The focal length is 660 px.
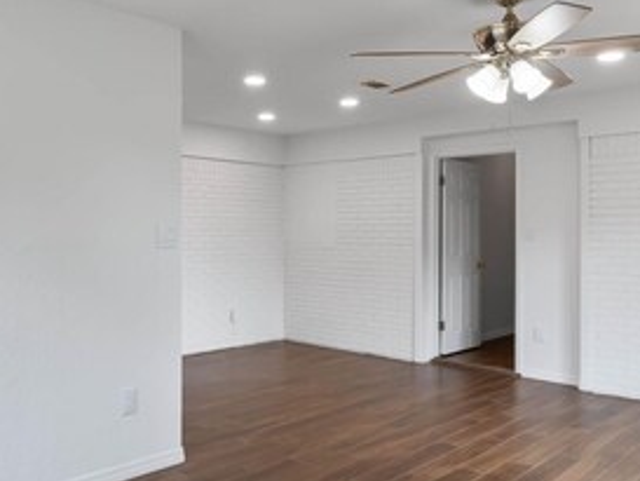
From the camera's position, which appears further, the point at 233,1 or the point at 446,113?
the point at 446,113

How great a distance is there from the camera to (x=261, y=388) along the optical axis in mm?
5669

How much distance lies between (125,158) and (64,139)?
14.2 inches

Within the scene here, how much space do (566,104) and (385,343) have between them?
9.85ft

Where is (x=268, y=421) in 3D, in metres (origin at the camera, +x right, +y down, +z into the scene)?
(-0.39, 1.28, 4.71)

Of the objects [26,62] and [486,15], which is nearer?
[26,62]

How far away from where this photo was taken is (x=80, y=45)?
10.5 ft

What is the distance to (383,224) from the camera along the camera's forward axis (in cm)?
726

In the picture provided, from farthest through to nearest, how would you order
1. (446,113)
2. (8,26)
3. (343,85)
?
(446,113)
(343,85)
(8,26)

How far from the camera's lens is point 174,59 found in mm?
3669

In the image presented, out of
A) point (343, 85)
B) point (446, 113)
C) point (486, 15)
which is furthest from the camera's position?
point (446, 113)

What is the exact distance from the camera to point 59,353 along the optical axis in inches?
124

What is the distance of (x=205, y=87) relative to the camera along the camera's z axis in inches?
206

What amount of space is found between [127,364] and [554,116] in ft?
14.0

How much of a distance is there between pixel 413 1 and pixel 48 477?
2.96 m

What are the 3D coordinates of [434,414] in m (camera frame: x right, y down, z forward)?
(0.81, 1.27, 5.02)

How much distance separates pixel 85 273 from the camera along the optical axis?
10.7 ft

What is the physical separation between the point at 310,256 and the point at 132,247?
14.8ft

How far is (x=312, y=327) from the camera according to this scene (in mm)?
7917

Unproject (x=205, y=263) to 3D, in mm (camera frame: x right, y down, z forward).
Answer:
(-1301, 253, 7241)

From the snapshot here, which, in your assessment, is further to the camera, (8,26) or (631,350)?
(631,350)

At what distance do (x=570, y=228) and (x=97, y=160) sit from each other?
4.38m

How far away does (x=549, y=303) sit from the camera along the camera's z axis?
247 inches
